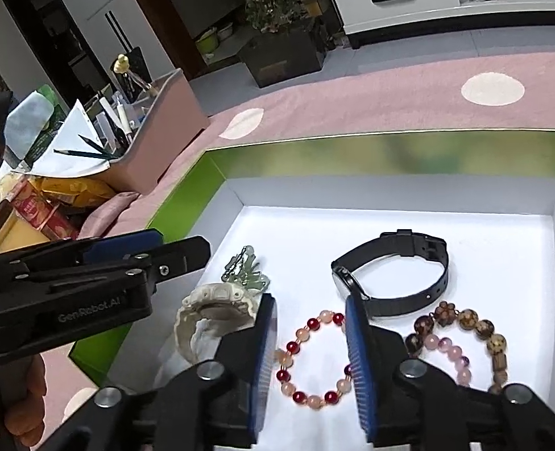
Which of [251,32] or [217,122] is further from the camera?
[251,32]

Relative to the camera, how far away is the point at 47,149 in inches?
20.55

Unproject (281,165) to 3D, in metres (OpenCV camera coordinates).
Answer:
(0.003, -0.046, 0.267)

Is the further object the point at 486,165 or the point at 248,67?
the point at 248,67

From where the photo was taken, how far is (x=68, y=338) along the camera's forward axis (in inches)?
4.20

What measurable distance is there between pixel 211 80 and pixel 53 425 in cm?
236.6

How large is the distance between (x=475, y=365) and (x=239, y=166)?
23.0 cm

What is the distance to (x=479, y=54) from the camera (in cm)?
114.5

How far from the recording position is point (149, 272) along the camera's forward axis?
0.158 metres

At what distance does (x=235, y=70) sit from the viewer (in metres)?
2.192

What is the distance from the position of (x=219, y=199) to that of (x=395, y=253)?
162 mm

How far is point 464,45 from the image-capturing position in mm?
1242

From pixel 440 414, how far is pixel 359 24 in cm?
179.2

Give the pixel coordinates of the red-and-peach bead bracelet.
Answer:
(315, 356)

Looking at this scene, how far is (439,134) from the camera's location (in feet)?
0.603

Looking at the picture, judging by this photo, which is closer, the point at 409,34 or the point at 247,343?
the point at 247,343

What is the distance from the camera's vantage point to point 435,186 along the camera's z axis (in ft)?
0.707

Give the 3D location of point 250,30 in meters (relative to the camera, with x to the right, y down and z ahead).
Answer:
(-0.292, -1.820, 2.935)
